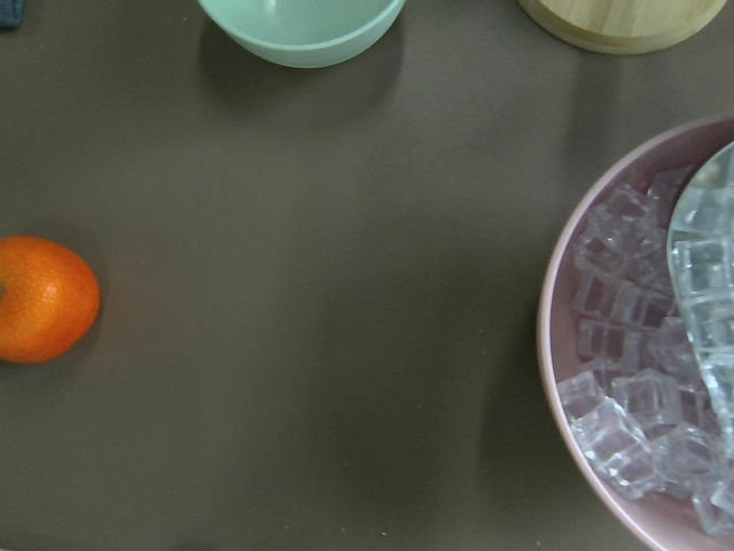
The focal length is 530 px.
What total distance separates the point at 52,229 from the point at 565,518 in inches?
14.17

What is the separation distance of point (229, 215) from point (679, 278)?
0.821 ft

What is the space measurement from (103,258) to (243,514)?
18.1cm

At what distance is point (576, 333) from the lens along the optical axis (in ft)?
0.971

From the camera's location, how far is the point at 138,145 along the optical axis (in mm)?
348

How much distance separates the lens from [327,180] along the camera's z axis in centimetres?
33.6

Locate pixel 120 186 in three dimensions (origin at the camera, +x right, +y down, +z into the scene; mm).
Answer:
(-161, -57, 345)

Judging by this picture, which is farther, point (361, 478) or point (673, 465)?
point (361, 478)

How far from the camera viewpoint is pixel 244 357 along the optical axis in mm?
323

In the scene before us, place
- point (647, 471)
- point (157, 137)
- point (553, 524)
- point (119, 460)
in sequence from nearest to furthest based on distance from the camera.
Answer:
point (647, 471)
point (553, 524)
point (119, 460)
point (157, 137)

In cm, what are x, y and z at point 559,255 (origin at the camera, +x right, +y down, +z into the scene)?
(8.0, -0.8, 22.2)

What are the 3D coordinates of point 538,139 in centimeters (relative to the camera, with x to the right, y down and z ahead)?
(10.6, -8.4, 33.0)

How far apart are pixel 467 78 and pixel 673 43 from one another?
13.0cm

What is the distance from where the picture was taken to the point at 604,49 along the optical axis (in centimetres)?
33.3

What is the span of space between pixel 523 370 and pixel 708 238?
122 millimetres

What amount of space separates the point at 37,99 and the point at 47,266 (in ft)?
0.466

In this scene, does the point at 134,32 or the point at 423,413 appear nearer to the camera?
the point at 423,413

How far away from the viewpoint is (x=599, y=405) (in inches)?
9.60

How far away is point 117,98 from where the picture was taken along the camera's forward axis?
0.355 metres

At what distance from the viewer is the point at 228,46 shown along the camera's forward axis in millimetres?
355

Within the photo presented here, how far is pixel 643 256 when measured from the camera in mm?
263

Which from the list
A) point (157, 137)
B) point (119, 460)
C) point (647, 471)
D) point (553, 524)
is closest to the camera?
point (647, 471)
